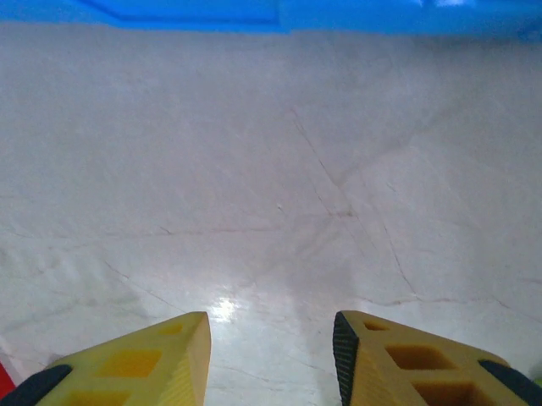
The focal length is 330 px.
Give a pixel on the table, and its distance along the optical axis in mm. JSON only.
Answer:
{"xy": [271, 169], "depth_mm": 166}

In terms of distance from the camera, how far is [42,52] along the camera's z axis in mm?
168

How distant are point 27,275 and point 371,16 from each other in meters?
0.230

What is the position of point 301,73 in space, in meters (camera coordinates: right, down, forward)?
(0.016, -0.061, 0.153)

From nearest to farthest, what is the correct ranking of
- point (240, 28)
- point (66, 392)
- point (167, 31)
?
1. point (66, 392)
2. point (240, 28)
3. point (167, 31)

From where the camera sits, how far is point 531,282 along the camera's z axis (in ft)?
0.526

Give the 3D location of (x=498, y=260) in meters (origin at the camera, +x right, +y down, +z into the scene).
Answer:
(0.112, 0.028, 0.160)

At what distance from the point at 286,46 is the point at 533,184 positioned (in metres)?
0.129

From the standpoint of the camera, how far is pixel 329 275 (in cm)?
17.4

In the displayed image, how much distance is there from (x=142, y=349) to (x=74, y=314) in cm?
16.7

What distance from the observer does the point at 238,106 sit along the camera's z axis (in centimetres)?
16.1

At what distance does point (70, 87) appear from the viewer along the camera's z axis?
17.1cm

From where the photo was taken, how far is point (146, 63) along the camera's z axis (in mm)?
162

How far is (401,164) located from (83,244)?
7.03 inches

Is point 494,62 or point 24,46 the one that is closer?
point 494,62

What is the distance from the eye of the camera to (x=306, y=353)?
18.7 cm

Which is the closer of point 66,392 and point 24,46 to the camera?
point 66,392

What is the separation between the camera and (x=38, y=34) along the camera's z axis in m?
0.166
